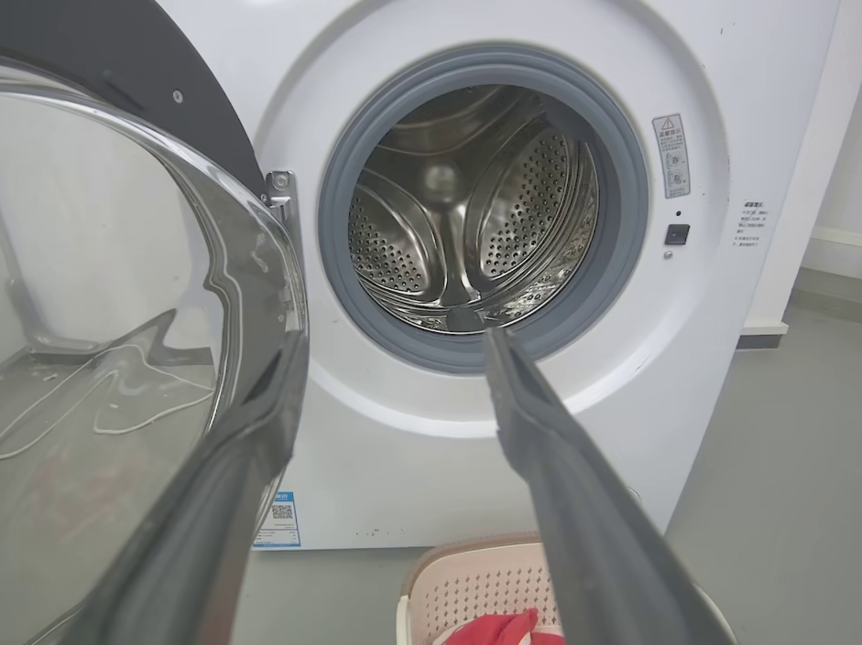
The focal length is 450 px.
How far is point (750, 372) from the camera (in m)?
1.104
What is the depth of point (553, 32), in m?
0.393
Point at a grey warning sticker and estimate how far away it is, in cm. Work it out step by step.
Pixel: (670, 128)
Edges: (666, 116), (680, 195)
Apparent size = sqrt((680 - 666)^2 + (195 - 116)^2) = 80 px
Actual size ≈ 8.1 cm
Depth = focal length * actual size / apparent size = 450 * 8.1 / 80 = 45.6 cm
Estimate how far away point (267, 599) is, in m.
0.607
